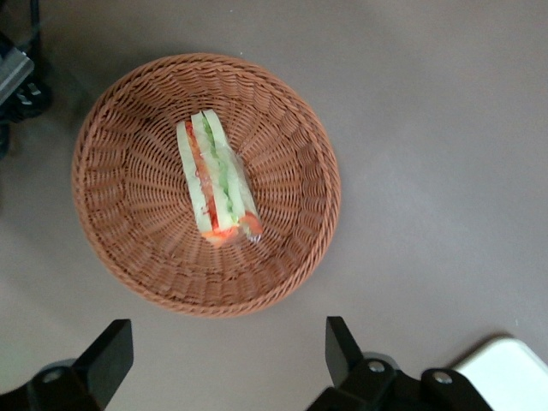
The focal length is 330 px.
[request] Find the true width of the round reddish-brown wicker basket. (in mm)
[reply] 290 millimeters
